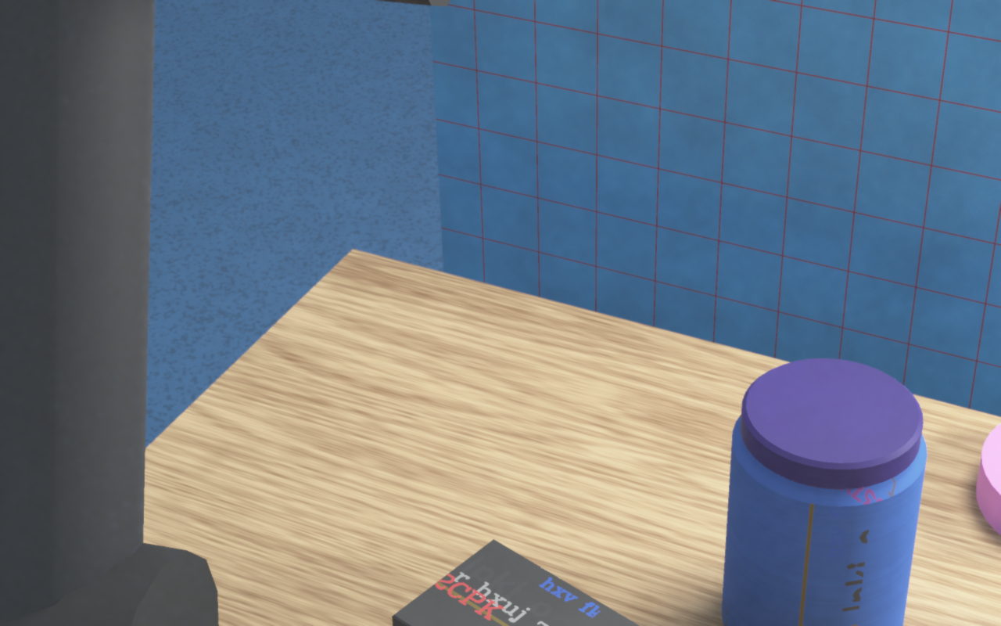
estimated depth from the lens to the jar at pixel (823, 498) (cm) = 79
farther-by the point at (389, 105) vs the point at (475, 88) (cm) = 174
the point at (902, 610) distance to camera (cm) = 85
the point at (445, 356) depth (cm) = 108
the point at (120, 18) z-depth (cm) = 59
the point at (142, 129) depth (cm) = 62
